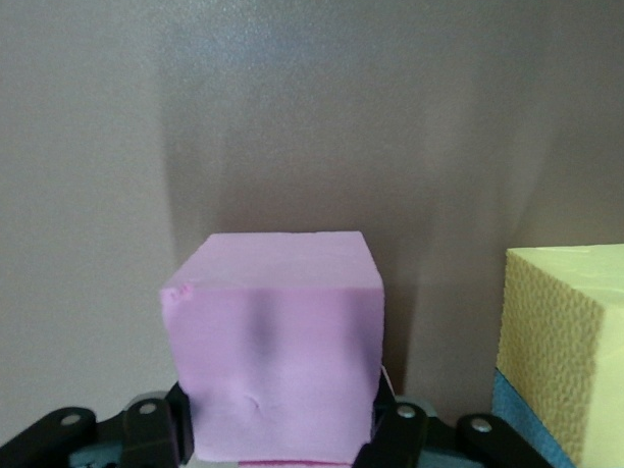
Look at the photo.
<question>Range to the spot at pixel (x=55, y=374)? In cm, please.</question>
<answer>Maybe 18.2 cm.</answer>
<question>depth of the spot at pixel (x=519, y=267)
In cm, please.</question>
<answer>16.1 cm, roughly.</answer>
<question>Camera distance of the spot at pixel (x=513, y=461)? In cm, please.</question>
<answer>Somewhere near 9.2 cm.</answer>
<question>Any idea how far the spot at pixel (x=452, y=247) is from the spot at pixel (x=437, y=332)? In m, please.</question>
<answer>Somewhere around 0.041 m.</answer>
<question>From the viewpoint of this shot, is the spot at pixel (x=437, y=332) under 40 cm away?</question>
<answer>Yes.</answer>
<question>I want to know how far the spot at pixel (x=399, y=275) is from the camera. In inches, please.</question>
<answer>It's 6.8 in away.</answer>
